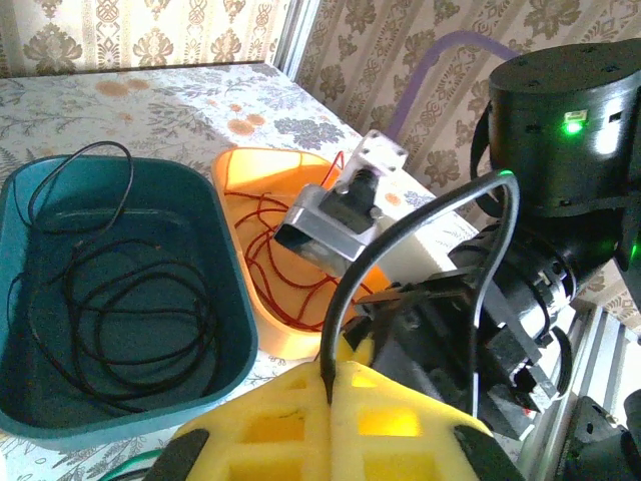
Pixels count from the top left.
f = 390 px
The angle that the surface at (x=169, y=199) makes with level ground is 83 deg.
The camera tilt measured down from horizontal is 42 deg.
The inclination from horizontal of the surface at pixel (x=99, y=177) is 82 deg.
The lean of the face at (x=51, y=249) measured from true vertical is 87 deg.
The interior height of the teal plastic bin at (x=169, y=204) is 6.4 cm.
